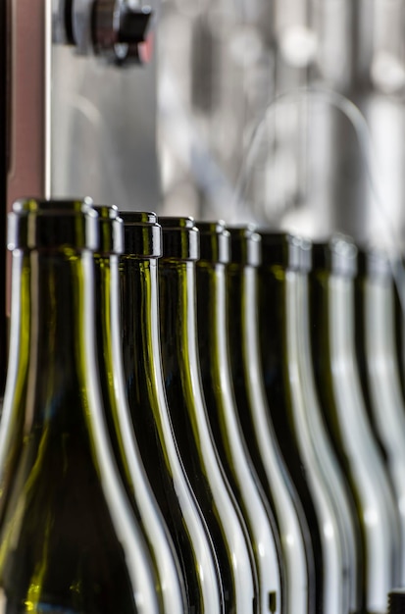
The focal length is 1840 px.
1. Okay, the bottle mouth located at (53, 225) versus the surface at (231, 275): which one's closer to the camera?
bottle mouth located at (53, 225)
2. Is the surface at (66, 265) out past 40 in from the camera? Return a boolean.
False
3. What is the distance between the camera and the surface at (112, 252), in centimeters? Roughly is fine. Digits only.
63
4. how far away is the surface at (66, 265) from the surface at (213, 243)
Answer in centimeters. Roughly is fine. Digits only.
17
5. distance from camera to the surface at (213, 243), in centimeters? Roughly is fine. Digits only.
77
